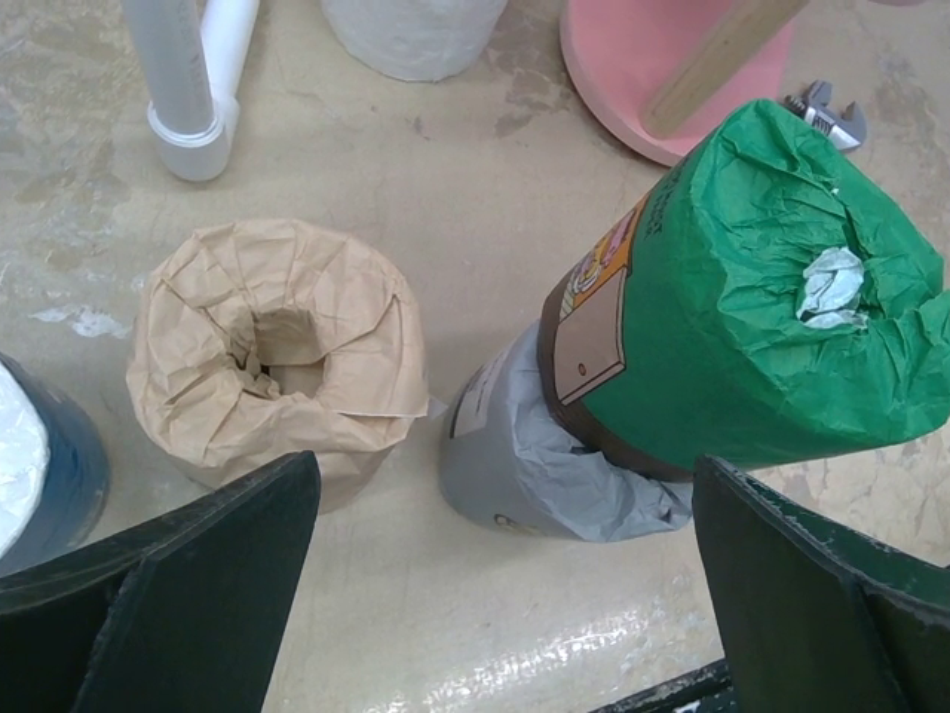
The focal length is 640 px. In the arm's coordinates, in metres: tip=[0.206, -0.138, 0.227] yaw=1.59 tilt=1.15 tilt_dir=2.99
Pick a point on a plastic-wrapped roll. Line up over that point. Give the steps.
Plastic-wrapped roll: at (0, 449)
Going straight down, the gripper lands at: (373, 509)
Error right in the picture ≈ -0.136 m
Error up in the picture ≈ 0.010 m
Picture right, in the arm's axes = (cos(yaw), sin(yaw)) = (cos(1.59), sin(1.59)) = (-0.019, 1.000)
Picture up, in the arm's axes = (-sin(yaw), cos(yaw)) = (-1.000, -0.019)
Move = error right · picture right + error up · picture up = -0.136 · (-0.019, 1.000) + 0.010 · (-1.000, -0.019) = (-0.007, -0.136) m
Goal = tip + move = (0.206, -0.138) + (-0.007, -0.136) = (0.199, -0.274) m
Distance to move = √((-0.007)² + (-0.136)²) = 0.136 m
Lined up before moving (within 0.02 m)? 0.136 ≥ 0.02, so no
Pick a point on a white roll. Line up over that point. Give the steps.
White roll: at (419, 37)
Going straight down, the gripper lands at: (373, 509)
Error right in the picture ≈ -0.001 m
Error up in the picture ≈ 0.270 m
Picture right, in the arm's axes = (cos(yaw), sin(yaw)) = (cos(1.59), sin(1.59)) = (-0.019, 1.000)
Picture up, in the arm's axes = (-sin(yaw), cos(yaw)) = (-1.000, -0.019)
Move = error right · picture right + error up · picture up = -0.001 · (-0.019, 1.000) + 0.270 · (-1.000, -0.019) = (-0.270, -0.006) m
Goal = tip + move = (0.206, -0.138) + (-0.270, -0.006) = (-0.064, -0.144) m
Distance to move = √((-0.270)² + (-0.006)²) = 0.270 m
Lined up before moving (within 0.02 m)? 0.270 ≥ 0.02, so no
